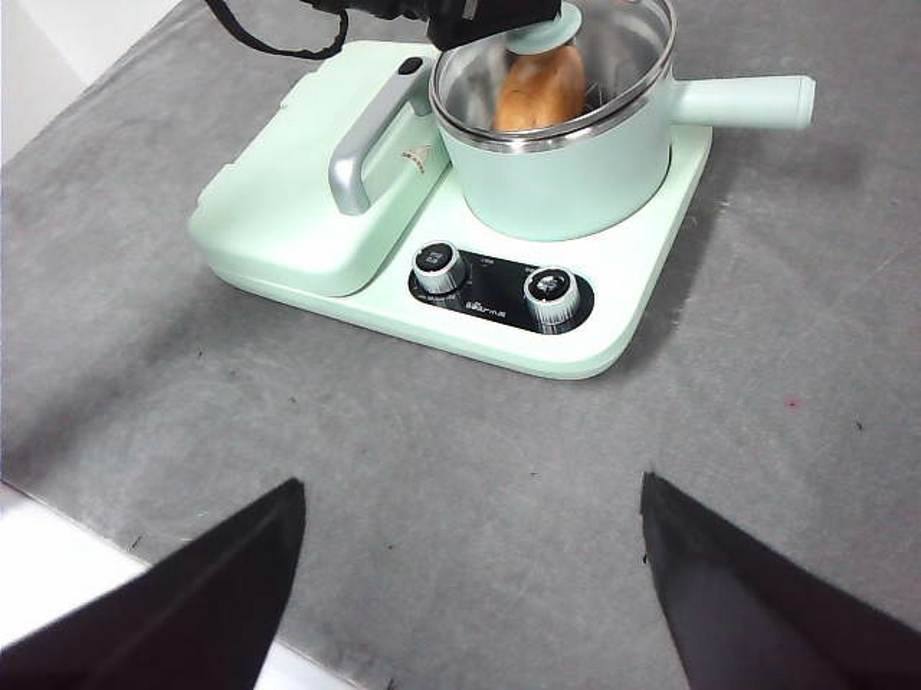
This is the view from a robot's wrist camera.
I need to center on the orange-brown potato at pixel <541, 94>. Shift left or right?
right
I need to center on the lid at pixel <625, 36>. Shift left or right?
right
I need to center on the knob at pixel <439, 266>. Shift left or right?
left
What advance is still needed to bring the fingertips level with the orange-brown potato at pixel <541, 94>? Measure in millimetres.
335
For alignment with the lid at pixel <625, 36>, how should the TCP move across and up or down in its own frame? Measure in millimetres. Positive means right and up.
(100, 105)
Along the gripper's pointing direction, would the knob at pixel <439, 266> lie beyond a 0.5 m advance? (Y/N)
N
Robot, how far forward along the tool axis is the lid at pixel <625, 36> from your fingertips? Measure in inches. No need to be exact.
14
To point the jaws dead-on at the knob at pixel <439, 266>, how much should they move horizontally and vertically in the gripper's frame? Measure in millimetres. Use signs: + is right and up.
(-22, -37)
